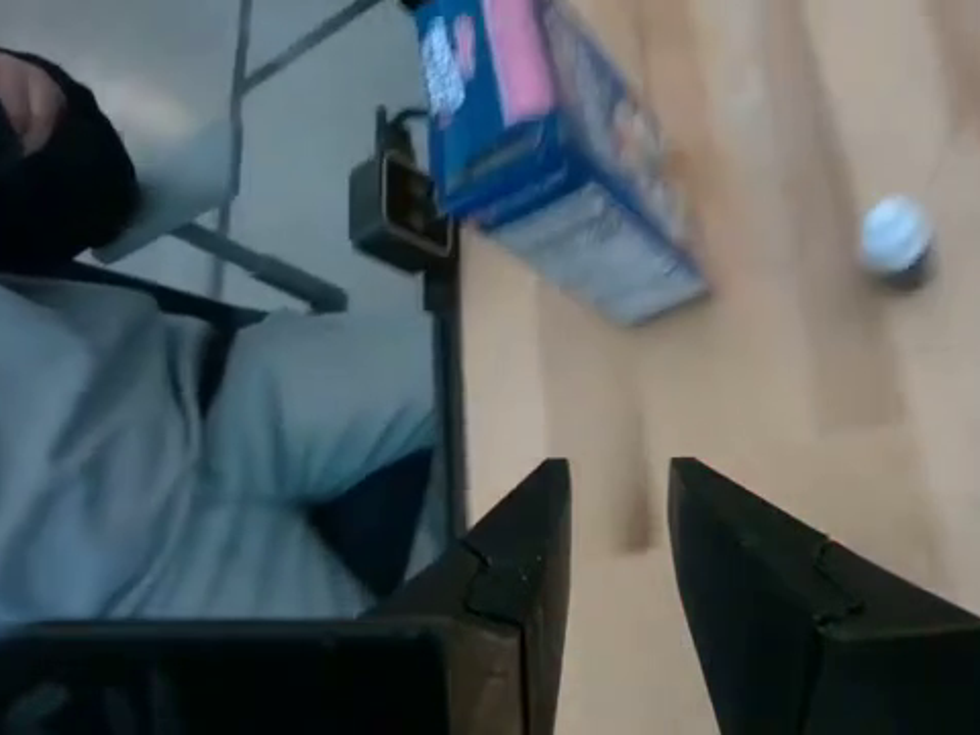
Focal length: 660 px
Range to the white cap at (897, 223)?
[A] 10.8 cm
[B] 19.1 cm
[B] 19.1 cm
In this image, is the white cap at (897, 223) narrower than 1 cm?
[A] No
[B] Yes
[A] No
